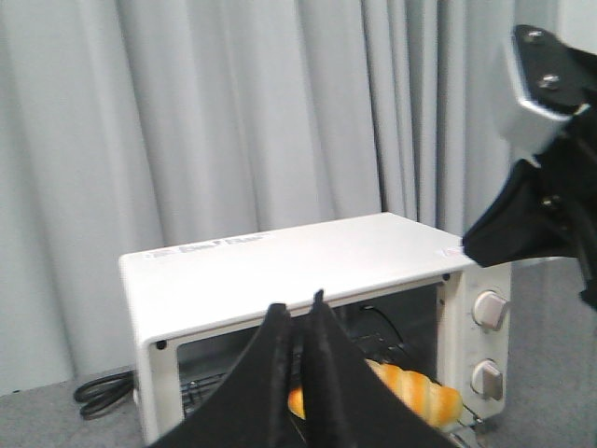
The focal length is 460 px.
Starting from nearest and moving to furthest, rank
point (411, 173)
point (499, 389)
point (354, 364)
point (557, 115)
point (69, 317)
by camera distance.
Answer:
point (354, 364), point (557, 115), point (499, 389), point (69, 317), point (411, 173)

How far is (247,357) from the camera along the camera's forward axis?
0.084 metres

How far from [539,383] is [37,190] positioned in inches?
26.67

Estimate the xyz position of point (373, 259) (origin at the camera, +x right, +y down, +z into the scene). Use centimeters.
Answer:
(7.3, 5.2, 44.8)

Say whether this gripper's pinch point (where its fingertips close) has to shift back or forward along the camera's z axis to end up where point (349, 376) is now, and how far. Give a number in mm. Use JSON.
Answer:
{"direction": "back", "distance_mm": 38}

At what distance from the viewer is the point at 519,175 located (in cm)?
27.5

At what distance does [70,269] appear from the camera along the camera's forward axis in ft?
2.071

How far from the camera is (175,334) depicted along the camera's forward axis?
32.8 centimetres

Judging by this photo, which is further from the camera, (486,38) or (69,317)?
(486,38)

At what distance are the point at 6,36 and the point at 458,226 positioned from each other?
2.575ft

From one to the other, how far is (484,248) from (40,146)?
54.5 cm

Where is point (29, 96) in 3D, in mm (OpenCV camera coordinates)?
(-334, -135, 575)

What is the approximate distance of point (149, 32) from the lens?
24.21 inches

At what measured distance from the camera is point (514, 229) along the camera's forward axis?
28.0cm

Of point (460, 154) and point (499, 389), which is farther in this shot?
point (460, 154)

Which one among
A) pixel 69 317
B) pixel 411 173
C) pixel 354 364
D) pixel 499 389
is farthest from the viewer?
pixel 411 173

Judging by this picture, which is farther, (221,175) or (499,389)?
(221,175)

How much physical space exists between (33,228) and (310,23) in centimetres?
48.8

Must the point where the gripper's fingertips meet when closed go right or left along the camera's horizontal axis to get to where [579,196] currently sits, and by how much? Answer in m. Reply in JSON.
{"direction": "right", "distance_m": 0.142}

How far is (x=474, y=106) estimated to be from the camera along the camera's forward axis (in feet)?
2.865

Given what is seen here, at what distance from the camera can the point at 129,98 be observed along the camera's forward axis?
0.599m

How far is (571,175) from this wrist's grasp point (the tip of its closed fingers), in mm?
188

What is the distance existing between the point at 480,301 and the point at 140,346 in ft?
1.011

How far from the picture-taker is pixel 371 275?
407 mm

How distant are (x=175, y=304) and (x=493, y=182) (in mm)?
739

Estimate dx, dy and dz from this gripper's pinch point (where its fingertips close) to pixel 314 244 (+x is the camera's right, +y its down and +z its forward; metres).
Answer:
(0.018, 0.009, 0.387)

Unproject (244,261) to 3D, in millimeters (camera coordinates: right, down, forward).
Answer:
(-54, 56, 456)
